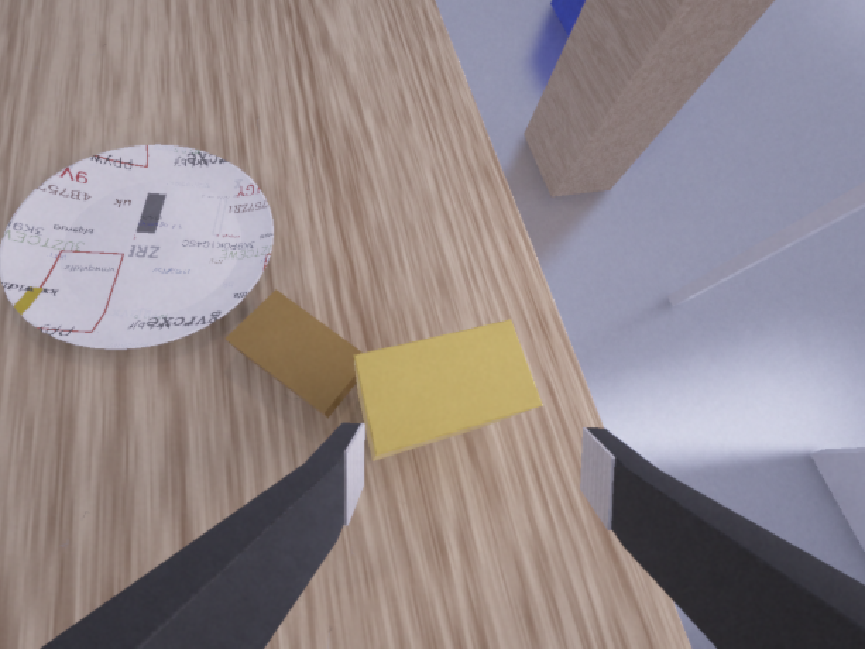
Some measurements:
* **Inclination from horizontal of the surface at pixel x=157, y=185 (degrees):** 3°
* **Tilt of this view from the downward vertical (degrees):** 22°
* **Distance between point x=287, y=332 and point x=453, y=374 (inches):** 5.1 inches
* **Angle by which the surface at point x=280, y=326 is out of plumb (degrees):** 90°
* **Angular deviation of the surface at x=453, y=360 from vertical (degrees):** 90°
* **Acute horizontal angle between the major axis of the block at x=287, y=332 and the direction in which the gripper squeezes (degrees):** 33°
